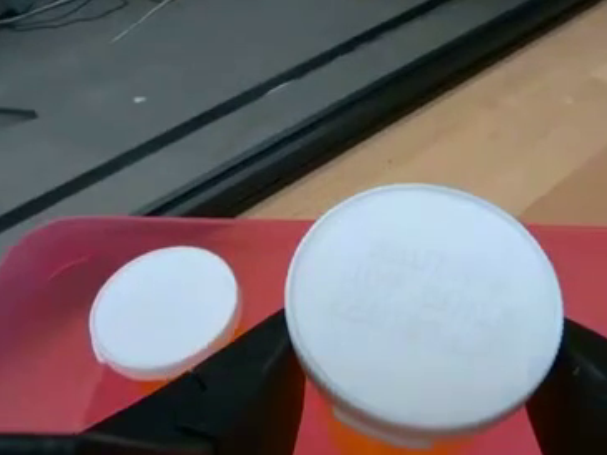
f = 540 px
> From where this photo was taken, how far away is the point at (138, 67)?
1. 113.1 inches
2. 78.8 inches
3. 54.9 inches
2.
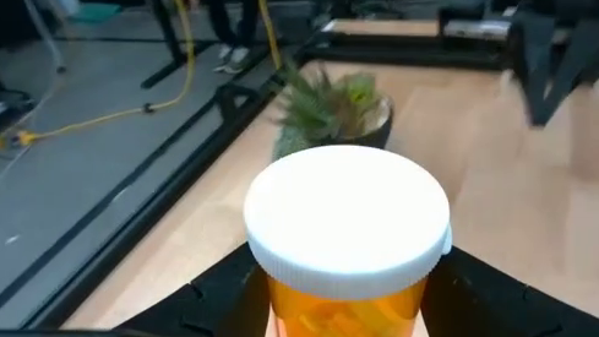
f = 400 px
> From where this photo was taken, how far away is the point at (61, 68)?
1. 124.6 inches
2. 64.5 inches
1.
